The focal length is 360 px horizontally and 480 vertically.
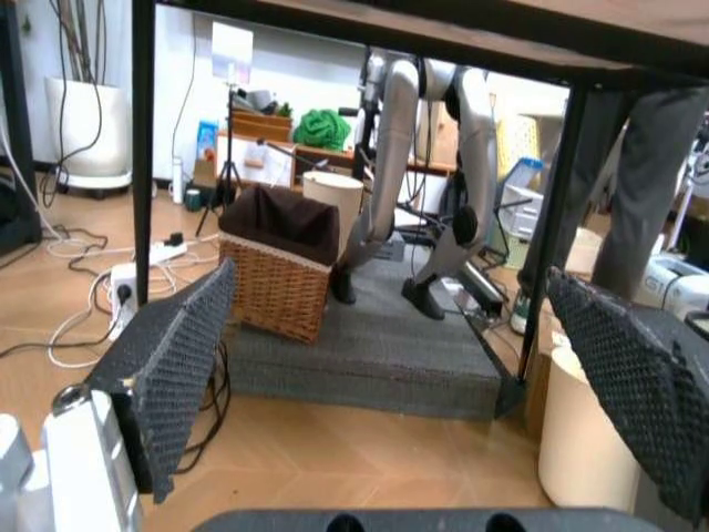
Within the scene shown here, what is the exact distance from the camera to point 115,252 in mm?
1553

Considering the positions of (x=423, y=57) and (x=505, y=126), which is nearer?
(x=423, y=57)

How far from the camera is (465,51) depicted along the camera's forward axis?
89.0 cm

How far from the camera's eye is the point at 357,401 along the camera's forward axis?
1.00m

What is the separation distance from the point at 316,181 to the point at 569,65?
83.0 centimetres

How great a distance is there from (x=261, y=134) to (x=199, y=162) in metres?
0.42

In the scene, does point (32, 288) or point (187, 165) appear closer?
point (32, 288)

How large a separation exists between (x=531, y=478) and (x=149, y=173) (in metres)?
1.14

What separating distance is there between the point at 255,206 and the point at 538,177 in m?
1.93

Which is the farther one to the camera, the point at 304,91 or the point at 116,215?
the point at 304,91

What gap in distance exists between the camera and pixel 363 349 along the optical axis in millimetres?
1027

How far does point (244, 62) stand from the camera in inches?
74.41

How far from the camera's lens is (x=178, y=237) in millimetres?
1635

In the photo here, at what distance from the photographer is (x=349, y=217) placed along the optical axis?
1.36 metres

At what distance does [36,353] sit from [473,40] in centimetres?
126.9

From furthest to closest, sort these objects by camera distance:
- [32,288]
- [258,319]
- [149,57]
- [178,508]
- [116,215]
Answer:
[116,215] > [32,288] > [258,319] > [149,57] > [178,508]

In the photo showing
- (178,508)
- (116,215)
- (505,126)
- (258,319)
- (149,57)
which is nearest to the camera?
(178,508)

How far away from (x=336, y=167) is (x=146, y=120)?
1.44 metres

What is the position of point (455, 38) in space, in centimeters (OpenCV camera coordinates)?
(22.4, -37.0, 77.3)

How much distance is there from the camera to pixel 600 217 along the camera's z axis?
8.254 ft

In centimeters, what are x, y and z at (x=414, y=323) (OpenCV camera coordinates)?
(21.0, 14.3, 120.2)

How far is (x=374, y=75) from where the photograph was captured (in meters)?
1.11

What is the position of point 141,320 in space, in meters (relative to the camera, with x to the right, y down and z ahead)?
(-0.053, 0.010, 0.089)
